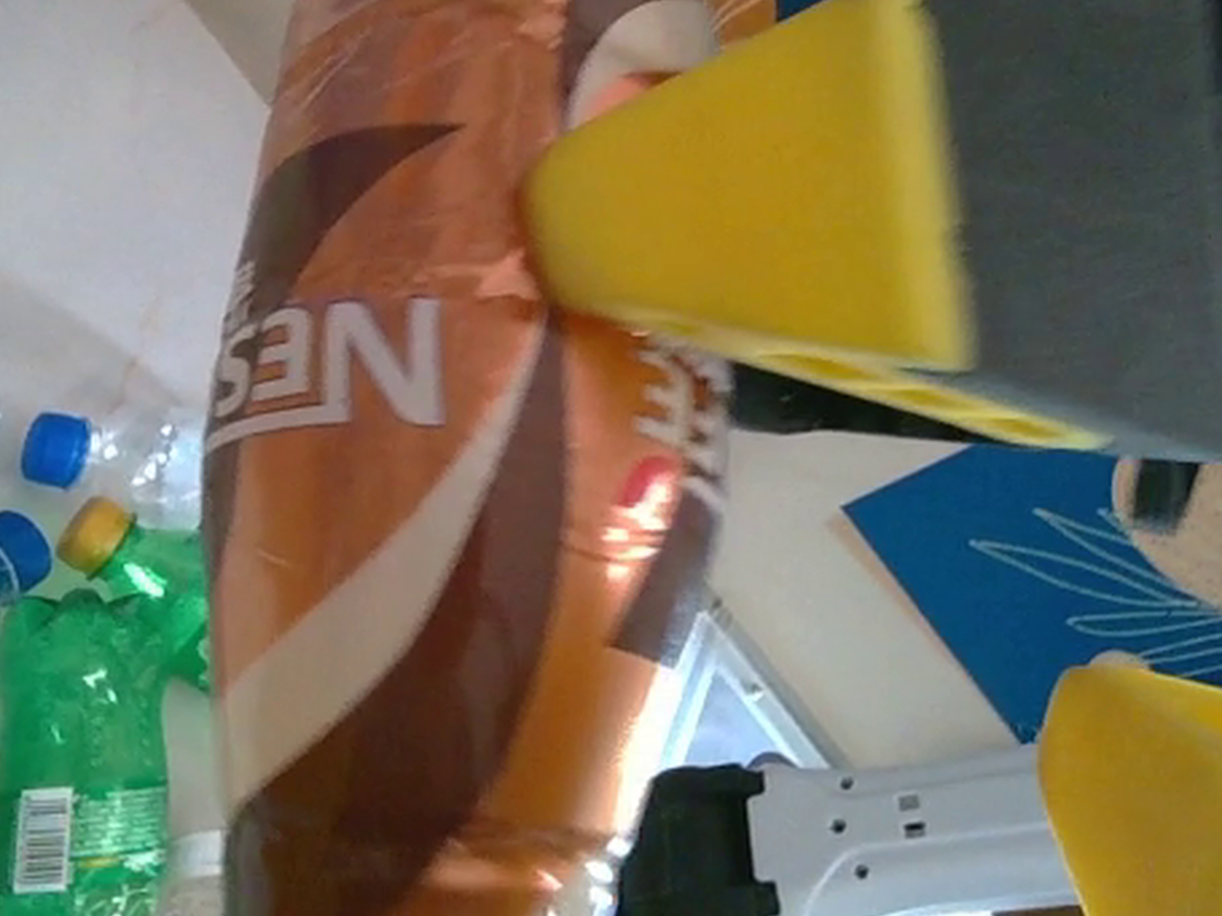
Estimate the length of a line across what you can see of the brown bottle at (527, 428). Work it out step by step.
Actual size ≈ 5.6 cm
Opposite edges: (209, 416), (725, 437)
Size in the image = √((725 − 209)² + (437 − 416)²) = 516 px
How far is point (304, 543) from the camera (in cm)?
10.3
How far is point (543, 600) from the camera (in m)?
0.100
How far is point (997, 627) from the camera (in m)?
0.703
